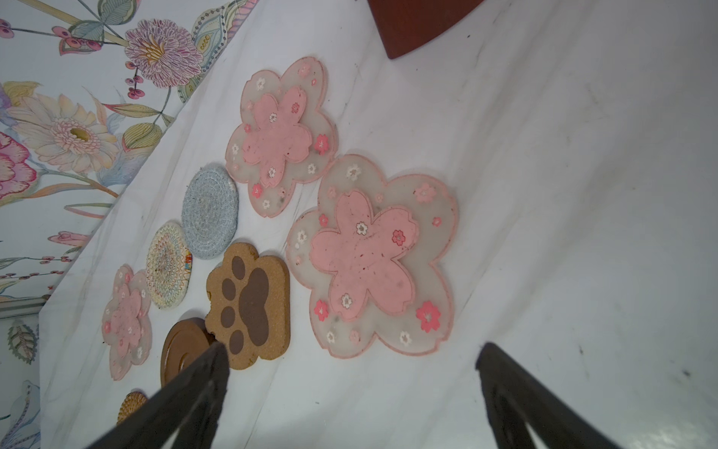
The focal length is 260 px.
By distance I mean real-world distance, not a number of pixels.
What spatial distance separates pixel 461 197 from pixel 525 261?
5.2 cm

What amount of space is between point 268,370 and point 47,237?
1.955ft

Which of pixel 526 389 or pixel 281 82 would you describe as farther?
pixel 281 82

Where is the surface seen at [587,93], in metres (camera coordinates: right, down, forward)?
(0.132, -0.071, 0.149)

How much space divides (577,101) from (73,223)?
777mm

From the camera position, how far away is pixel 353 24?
22.7 cm

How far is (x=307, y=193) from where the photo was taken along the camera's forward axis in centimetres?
23.9

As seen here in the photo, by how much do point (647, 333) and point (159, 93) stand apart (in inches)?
21.98

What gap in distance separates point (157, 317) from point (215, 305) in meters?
0.14

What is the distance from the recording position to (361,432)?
199mm

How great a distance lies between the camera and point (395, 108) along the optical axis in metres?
0.20

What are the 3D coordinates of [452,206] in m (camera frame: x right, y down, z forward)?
(0.063, -0.012, 0.176)

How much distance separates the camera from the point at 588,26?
15.0 cm

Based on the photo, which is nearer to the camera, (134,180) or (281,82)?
(281,82)

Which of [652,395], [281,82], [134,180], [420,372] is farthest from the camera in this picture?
[134,180]

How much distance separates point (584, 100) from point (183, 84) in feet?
1.57

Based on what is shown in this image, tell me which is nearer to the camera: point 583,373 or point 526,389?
point 526,389

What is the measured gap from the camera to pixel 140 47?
316 mm

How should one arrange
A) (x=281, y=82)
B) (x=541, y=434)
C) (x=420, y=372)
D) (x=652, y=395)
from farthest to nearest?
(x=281, y=82) > (x=420, y=372) > (x=652, y=395) > (x=541, y=434)

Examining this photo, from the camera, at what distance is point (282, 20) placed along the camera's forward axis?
27.1cm

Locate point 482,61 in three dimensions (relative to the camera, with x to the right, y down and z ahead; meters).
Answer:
(0.085, -0.106, 0.175)

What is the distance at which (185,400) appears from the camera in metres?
0.07

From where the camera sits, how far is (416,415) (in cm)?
18.1
